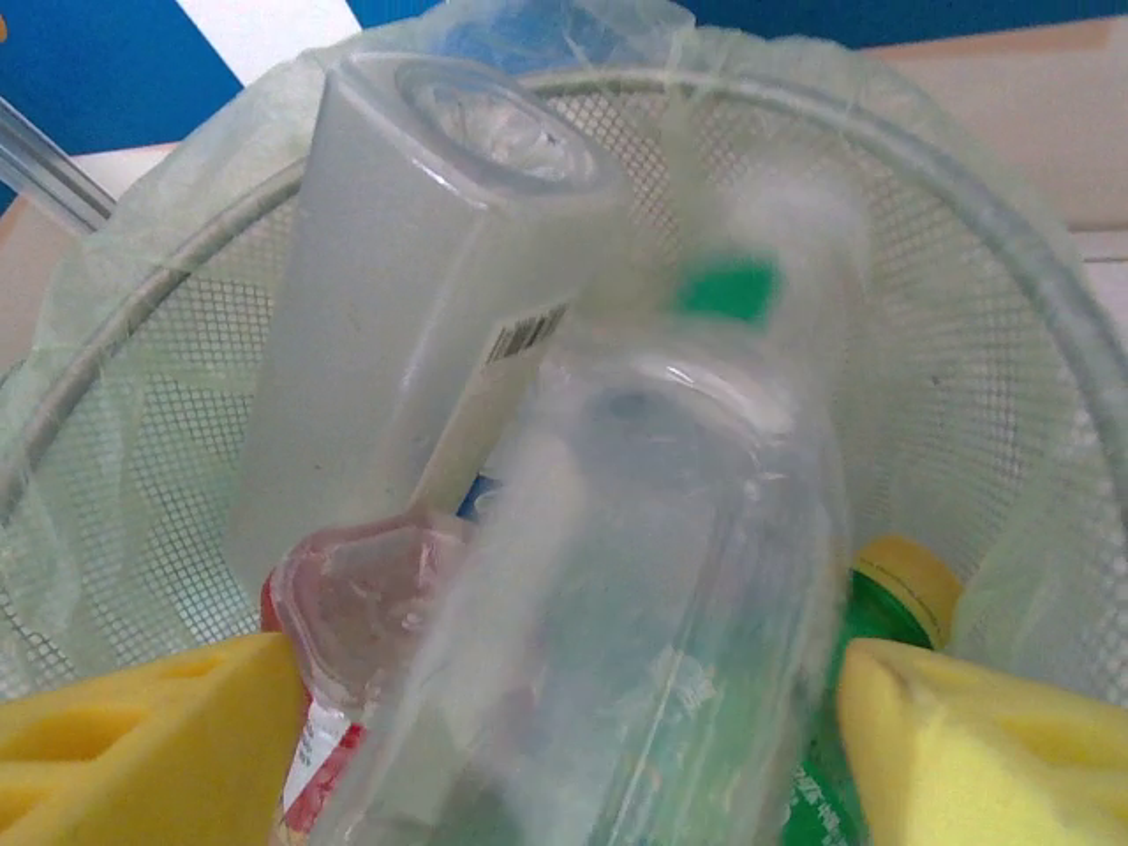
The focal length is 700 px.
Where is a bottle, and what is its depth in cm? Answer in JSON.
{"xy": [460, 212], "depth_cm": 12.7}
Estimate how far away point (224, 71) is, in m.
0.498
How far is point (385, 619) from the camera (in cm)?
14.6
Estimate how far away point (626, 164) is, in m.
0.197
